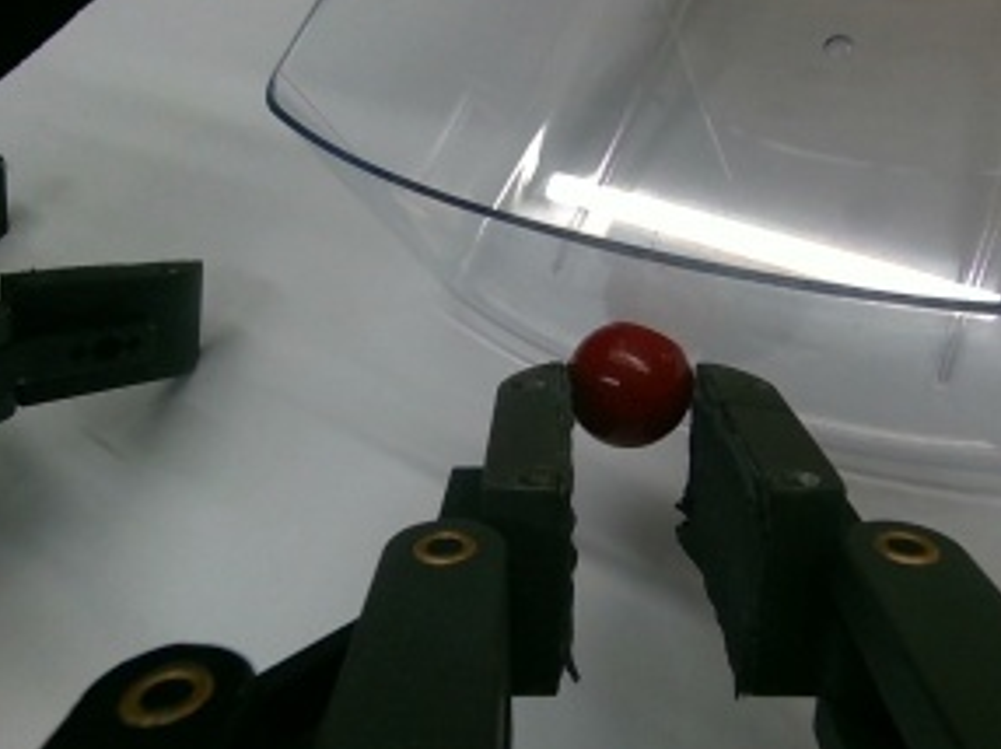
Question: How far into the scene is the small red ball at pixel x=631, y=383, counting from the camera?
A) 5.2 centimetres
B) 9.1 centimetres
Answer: B

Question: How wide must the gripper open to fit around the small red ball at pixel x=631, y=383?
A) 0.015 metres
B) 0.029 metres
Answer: A

